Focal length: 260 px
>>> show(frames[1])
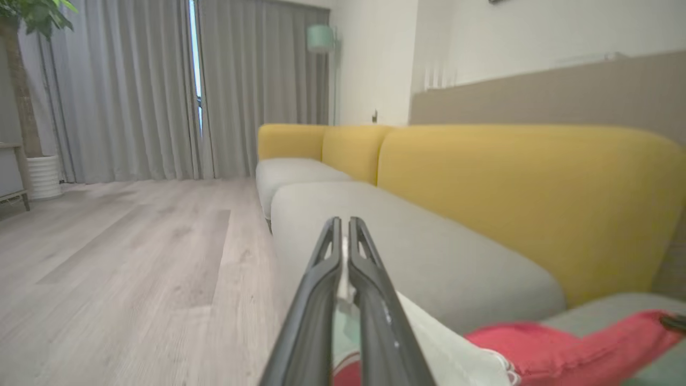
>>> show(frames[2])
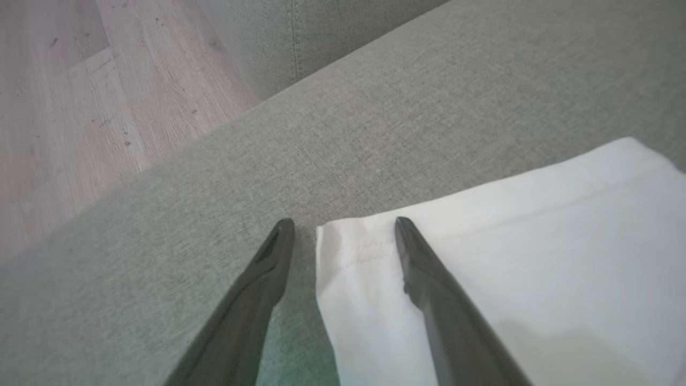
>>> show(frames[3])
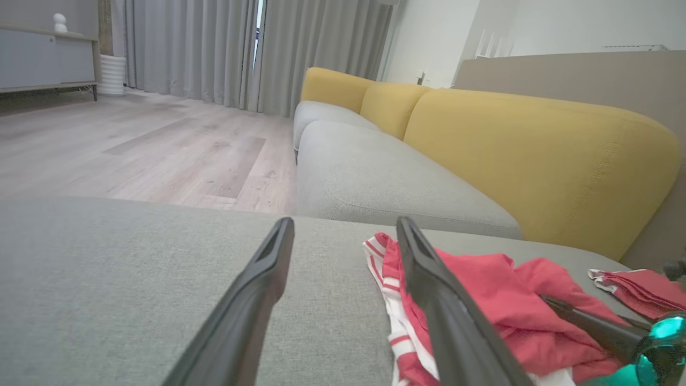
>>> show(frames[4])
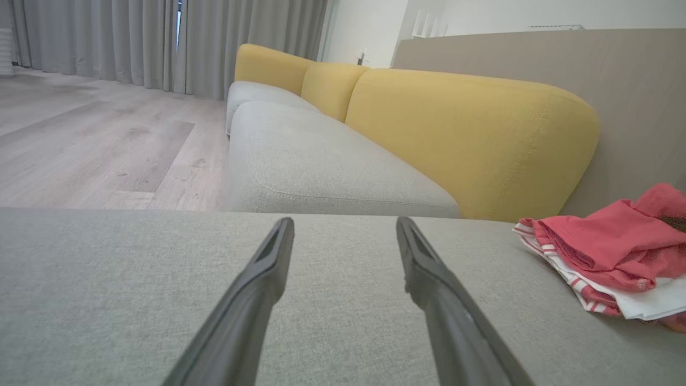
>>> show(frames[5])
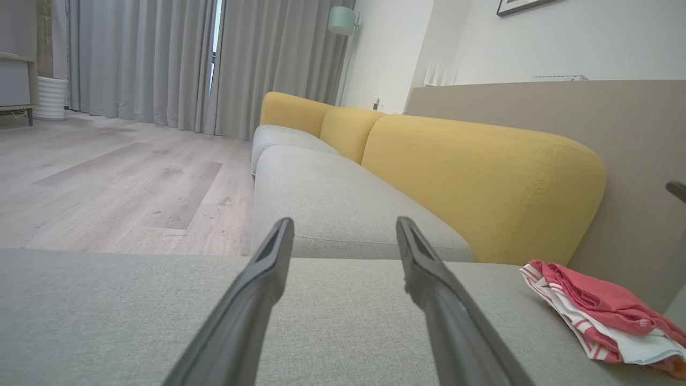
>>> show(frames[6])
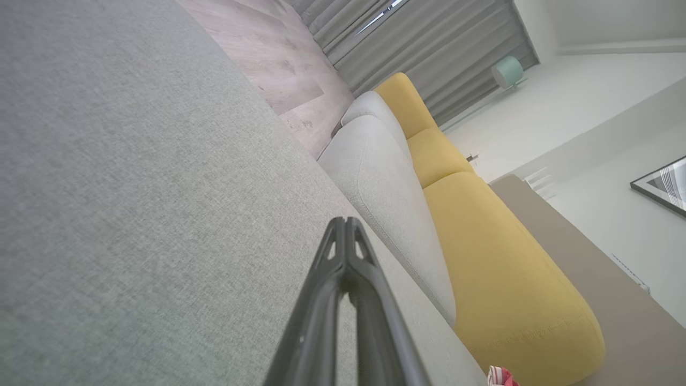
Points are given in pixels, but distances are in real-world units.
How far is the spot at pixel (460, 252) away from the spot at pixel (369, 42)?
3.038 metres

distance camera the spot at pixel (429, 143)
2.255 metres

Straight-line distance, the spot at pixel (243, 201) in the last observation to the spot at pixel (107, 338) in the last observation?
0.117 metres

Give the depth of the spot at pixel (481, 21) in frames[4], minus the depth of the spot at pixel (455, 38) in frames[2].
1.273 metres

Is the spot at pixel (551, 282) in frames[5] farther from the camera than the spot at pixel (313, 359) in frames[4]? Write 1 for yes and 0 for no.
1

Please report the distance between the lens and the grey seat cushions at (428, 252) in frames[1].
0.616 metres

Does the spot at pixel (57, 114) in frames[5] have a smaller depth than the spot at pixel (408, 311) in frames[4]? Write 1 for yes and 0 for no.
0

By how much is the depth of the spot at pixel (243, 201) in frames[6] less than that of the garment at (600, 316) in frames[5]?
0.105 metres

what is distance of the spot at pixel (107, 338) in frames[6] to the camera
0.105 metres

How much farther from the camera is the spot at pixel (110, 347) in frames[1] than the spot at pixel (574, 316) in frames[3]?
0.513 metres

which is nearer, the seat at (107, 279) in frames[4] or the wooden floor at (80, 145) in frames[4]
the seat

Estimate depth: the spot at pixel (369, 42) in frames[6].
3.163 metres

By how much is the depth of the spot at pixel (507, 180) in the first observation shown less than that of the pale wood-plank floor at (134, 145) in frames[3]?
0.692 metres

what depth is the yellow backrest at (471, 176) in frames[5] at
0.816 metres

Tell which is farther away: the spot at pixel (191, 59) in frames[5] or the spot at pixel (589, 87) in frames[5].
the spot at pixel (191, 59) in frames[5]

